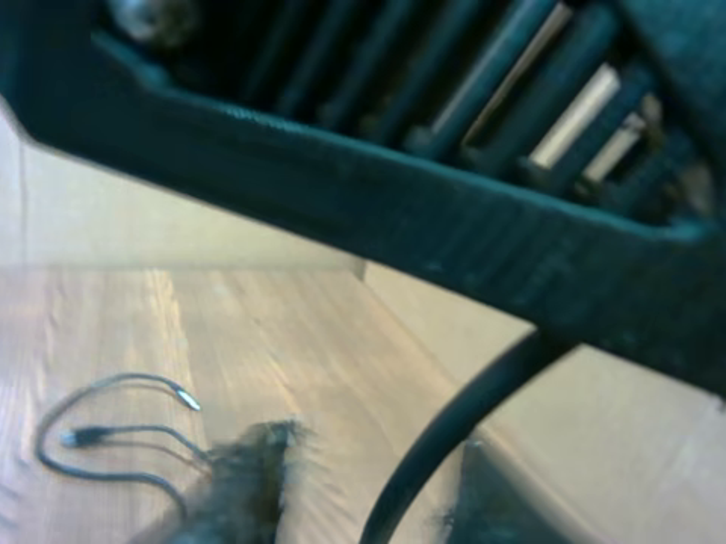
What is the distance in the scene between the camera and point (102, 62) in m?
0.046

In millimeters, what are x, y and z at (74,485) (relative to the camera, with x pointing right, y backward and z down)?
(-271, -467, 202)

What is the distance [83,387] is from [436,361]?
503 mm

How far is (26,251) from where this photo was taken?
0.835 meters

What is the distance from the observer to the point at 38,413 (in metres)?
0.544

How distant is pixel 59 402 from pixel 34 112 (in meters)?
0.623

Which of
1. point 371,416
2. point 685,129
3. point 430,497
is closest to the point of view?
point 685,129

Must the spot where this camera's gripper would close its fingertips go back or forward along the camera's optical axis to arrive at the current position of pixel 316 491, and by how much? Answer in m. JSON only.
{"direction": "forward", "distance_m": 0.416}

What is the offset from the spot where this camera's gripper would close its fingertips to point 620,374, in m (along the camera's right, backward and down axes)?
(0.272, -0.418, 0.074)

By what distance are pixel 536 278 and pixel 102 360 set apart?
714mm

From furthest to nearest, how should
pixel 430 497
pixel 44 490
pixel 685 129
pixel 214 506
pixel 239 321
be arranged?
1. pixel 239 321
2. pixel 430 497
3. pixel 44 490
4. pixel 214 506
5. pixel 685 129

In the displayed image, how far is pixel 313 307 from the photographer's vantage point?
0.906 meters

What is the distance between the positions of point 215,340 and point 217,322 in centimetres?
5.4

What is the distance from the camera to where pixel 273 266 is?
3.404ft

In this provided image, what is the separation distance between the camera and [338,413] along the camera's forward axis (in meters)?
0.638

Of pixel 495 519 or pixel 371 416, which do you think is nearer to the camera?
pixel 495 519

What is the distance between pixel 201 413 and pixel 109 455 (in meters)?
0.108

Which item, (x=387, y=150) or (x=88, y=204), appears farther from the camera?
(x=88, y=204)

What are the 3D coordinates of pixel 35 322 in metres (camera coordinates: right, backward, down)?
(-0.460, -0.699, 0.071)

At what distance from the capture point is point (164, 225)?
0.910 m

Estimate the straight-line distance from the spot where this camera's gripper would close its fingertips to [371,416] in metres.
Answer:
0.571

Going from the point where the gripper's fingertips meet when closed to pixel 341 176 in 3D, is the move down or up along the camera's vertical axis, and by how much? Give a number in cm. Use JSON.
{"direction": "up", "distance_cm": 4.2}

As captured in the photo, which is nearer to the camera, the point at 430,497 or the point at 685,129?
the point at 685,129

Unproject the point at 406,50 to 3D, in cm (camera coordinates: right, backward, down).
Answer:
(0.4, -4.3, -2.0)

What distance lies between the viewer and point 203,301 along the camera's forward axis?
0.843 metres

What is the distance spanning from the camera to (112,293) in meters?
0.813

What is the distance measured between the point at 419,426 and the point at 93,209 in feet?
2.149
